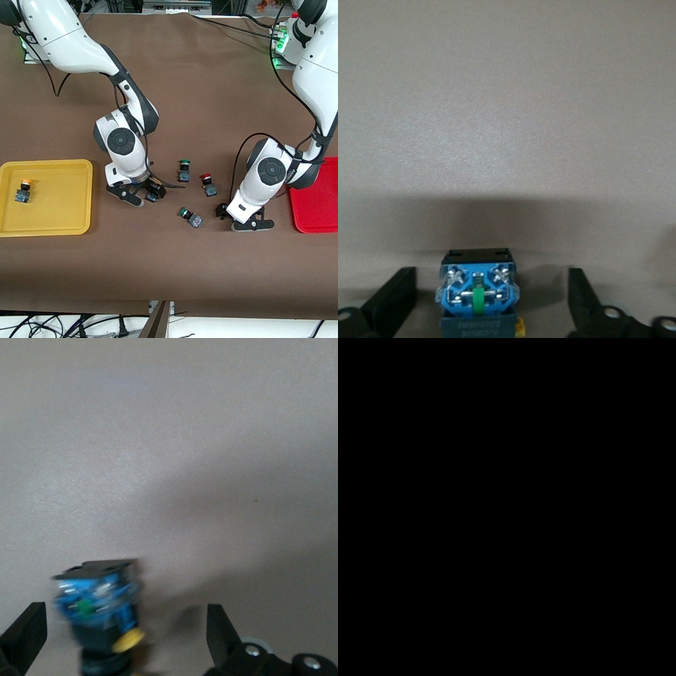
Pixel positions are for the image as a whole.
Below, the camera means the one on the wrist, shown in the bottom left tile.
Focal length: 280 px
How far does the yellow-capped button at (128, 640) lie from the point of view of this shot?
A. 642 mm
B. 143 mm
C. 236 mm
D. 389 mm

B.

